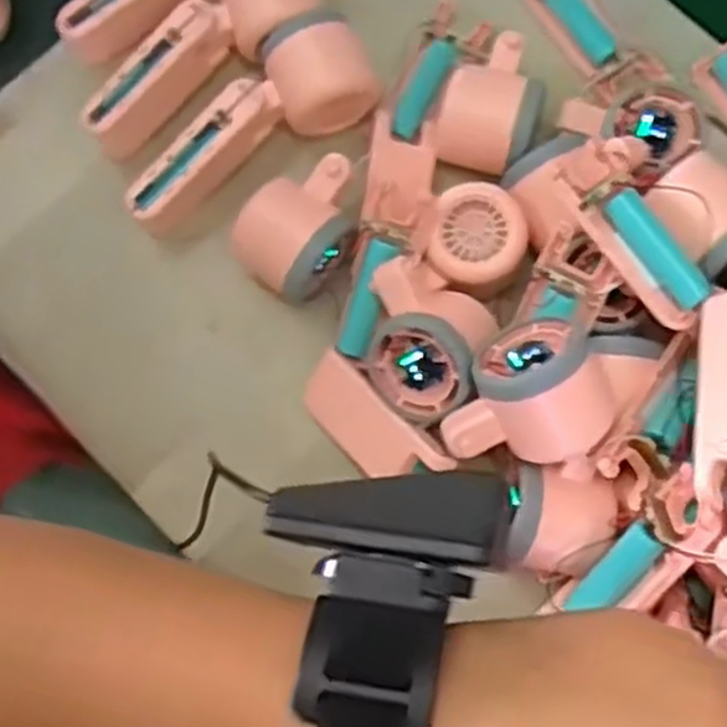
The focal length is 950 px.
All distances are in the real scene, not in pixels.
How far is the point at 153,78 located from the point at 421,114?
159 millimetres

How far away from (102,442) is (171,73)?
22.0cm

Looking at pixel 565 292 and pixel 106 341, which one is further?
pixel 106 341

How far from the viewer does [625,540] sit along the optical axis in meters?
0.456

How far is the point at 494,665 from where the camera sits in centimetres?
24.8

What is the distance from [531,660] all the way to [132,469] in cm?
35.6

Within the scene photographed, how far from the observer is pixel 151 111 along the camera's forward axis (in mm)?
566

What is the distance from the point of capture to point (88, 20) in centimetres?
56.0

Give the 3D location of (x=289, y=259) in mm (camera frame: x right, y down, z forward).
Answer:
(-40, -57, 518)

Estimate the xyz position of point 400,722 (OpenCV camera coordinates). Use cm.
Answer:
(0.9, 8.8, 23.7)

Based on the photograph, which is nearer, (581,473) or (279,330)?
(581,473)

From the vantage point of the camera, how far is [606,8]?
22.11 inches

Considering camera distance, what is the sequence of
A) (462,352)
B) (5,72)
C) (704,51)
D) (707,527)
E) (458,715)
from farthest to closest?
(5,72), (704,51), (462,352), (707,527), (458,715)

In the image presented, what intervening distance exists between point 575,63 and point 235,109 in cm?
20.5

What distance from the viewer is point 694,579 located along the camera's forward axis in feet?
1.647

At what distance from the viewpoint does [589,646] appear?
249mm

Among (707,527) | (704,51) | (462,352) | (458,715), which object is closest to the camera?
(458,715)

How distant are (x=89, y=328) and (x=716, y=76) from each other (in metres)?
0.401

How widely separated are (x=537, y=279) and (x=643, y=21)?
19.0cm

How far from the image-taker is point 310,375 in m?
0.542

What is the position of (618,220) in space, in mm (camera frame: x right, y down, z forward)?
(127, -71, 466)

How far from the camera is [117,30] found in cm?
56.7
